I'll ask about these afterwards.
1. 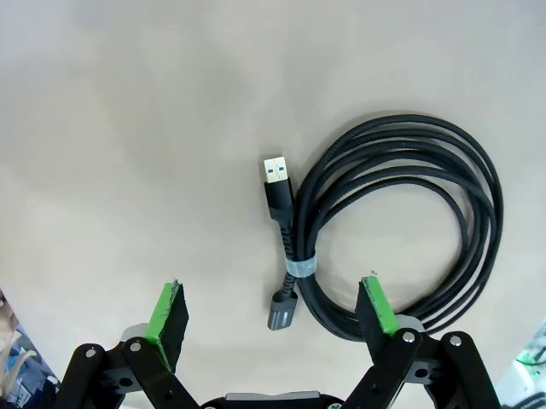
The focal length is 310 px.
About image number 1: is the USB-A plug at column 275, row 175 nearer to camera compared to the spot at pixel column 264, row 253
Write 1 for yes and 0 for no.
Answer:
1
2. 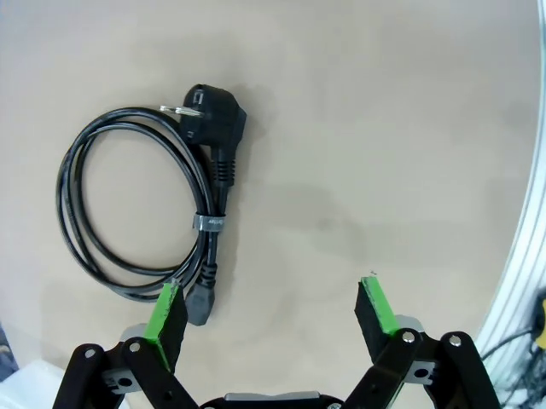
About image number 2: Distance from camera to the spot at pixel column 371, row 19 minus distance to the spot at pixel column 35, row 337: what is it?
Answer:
about -12 cm
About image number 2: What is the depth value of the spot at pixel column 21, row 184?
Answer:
about 24 cm
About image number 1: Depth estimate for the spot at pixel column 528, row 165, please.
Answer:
about 16 cm
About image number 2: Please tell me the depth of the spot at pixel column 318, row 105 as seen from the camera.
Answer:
about 20 cm
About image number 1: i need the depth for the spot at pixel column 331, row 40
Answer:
about 14 cm
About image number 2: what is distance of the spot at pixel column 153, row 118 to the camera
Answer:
about 20 cm
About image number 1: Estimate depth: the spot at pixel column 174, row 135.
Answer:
about 16 cm
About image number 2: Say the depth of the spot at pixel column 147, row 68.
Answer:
about 20 cm
